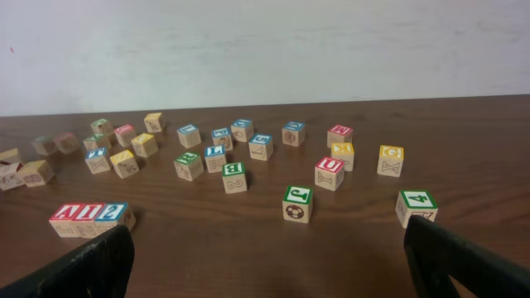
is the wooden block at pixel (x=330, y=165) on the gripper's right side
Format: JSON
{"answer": true}
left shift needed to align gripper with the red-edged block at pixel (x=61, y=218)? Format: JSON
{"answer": true}
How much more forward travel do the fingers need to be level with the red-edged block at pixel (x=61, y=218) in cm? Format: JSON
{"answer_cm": 17.9}
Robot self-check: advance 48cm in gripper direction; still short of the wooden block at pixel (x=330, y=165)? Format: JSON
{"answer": false}
